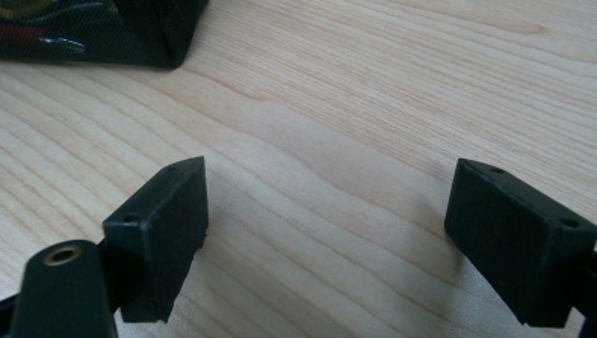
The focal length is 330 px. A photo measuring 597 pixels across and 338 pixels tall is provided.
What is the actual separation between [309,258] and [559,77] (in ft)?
0.40

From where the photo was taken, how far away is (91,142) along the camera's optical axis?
115 mm

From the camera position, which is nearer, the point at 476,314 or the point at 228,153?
the point at 476,314

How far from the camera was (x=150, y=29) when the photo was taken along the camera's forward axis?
114 millimetres

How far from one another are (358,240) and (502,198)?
0.135 feet

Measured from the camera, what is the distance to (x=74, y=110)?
4.78 inches

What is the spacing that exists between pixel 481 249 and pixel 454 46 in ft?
0.31

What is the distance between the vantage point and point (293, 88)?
12.7 cm

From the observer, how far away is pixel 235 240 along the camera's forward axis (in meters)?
0.10

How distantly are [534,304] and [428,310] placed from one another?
3.1 cm

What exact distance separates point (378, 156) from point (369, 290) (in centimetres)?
4.4

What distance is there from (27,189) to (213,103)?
0.07 m

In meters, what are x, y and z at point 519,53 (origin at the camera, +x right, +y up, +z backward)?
(0.091, 0.048, -0.136)

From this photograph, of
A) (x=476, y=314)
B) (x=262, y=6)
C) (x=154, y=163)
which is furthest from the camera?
(x=262, y=6)

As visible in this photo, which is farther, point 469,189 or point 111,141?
point 111,141

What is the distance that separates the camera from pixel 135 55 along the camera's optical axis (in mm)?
125

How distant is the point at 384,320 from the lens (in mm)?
89

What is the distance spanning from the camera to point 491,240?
0.244 feet

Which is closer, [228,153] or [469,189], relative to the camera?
[469,189]

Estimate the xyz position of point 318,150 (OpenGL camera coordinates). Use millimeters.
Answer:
(7, 7, -114)

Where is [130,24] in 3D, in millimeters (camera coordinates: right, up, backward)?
(-59, 51, -113)

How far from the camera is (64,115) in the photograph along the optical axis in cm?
12.0

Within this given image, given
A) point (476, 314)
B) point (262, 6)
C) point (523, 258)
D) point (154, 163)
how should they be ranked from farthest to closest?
point (262, 6), point (154, 163), point (476, 314), point (523, 258)
